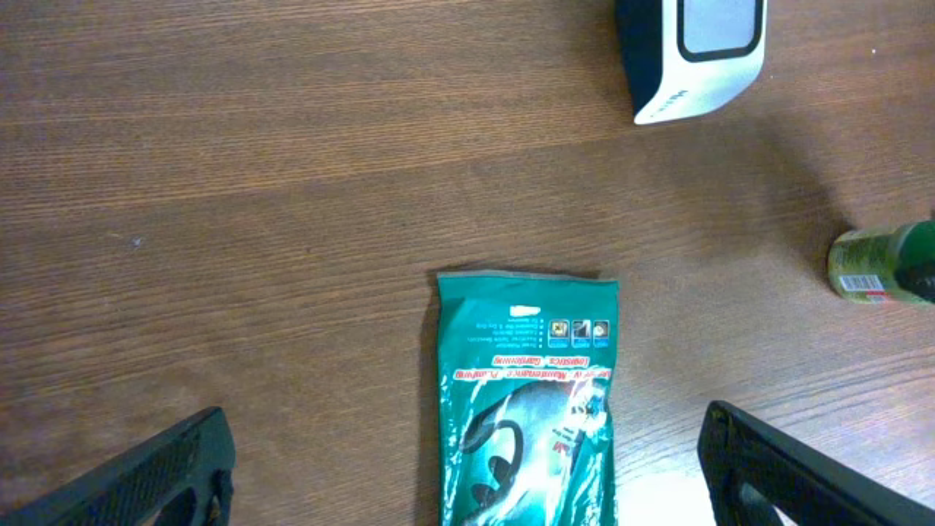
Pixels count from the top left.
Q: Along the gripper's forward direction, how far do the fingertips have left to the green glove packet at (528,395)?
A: 19.2 centimeters ahead.
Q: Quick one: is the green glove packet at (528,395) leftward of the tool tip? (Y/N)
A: N.
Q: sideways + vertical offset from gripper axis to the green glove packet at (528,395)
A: It's 4.2 centimeters to the right and 16.1 centimeters down.
